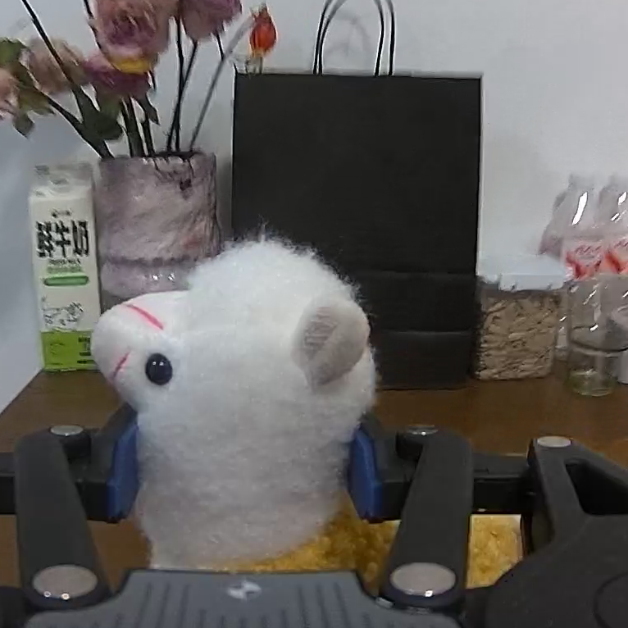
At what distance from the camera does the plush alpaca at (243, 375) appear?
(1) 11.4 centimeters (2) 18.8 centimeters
(1)
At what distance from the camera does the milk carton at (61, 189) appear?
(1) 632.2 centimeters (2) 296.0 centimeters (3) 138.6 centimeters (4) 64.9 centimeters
(4)
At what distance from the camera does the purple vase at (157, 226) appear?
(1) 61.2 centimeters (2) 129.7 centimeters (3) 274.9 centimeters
(1)
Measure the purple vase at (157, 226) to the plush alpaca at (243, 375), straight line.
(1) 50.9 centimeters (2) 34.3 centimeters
(1)
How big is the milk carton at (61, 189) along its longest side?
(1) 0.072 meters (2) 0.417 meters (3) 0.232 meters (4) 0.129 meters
(3)
